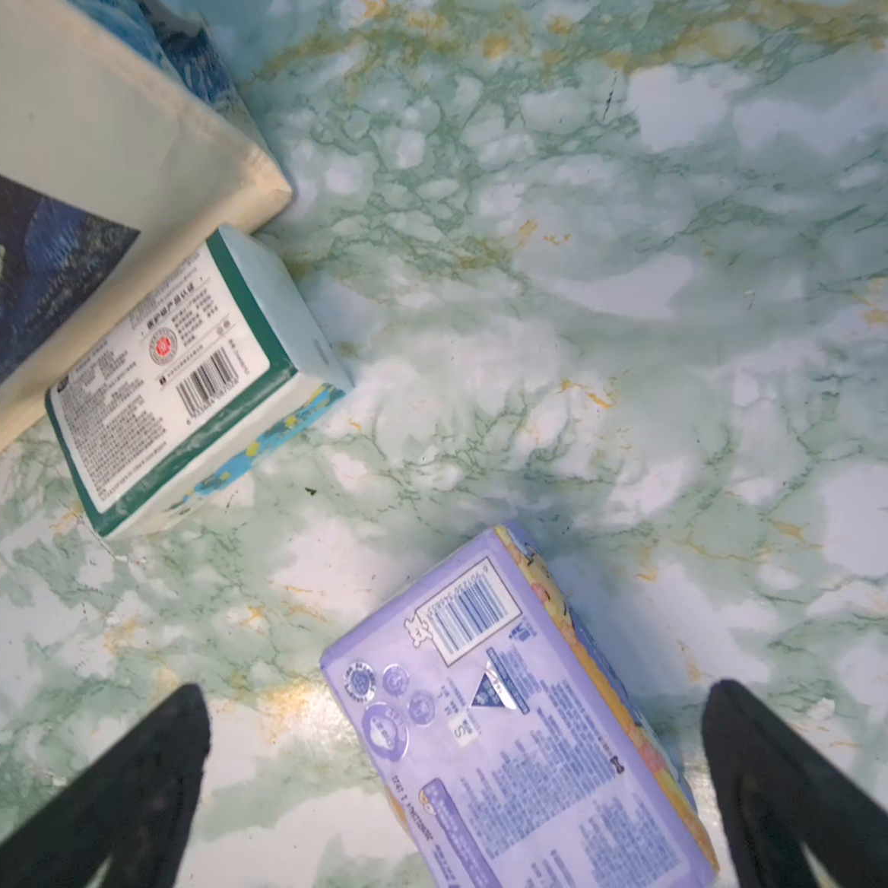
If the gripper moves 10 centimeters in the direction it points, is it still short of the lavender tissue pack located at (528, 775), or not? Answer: no
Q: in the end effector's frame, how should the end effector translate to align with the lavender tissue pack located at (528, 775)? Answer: right: 3 centimeters / down: 11 centimeters
